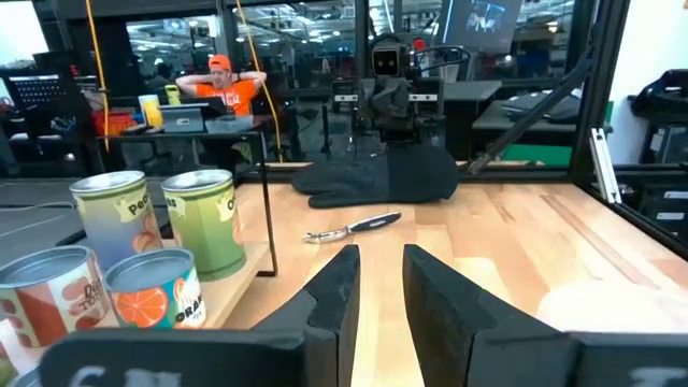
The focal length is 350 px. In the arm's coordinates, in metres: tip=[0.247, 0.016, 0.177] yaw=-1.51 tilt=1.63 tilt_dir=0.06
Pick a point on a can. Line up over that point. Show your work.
Can: at (152, 281)
Going straight down, the gripper lands: below the picture
Gap right in the picture ≈ -0.157 m
Gap up in the picture ≈ 0.127 m
Picture right, in the arm's axes = (cos(yaw), sin(yaw)) = (cos(-1.51), sin(-1.51)) = (0.061, -0.998)
Picture up, in the arm's axes = (-sin(yaw), cos(yaw)) = (0.998, 0.061)
Move = gap right · picture right + gap up · picture up = -0.157 · (0.061, -0.998) + 0.127 · (0.998, 0.061) = (0.117, 0.164) m
Target = tip + move = (0.247, 0.016) + (0.117, 0.164) = (0.364, 0.180) m
Distance to move = √(0.117² + 0.164²) = 0.201 m
Lined up before moving (within 0.02 m)? 0.201 ≥ 0.02, so no
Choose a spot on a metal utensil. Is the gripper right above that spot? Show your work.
Metal utensil: at (376, 221)
Going straight down, the gripper lands: below the picture
Gap right in the picture ≈ 0.030 m
Gap up in the picture ≈ 0.415 m
Picture right, in the arm's axes = (cos(yaw), sin(yaw)) = (cos(-1.51), sin(-1.51)) = (0.061, -0.998)
Picture up, in the arm's axes = (-sin(yaw), cos(yaw)) = (0.998, 0.061)
Move = gap right · picture right + gap up · picture up = 0.030 · (0.061, -0.998) + 0.415 · (0.998, 0.061) = (0.416, -0.005) m
Target = tip + move = (0.247, 0.016) + (0.416, -0.005) = (0.663, 0.011) m
Distance to move = √(0.416² + (-0.005)²) = 0.416 m
Lined up (within 0.02 m)? 0.416 ≥ 0.02, so no
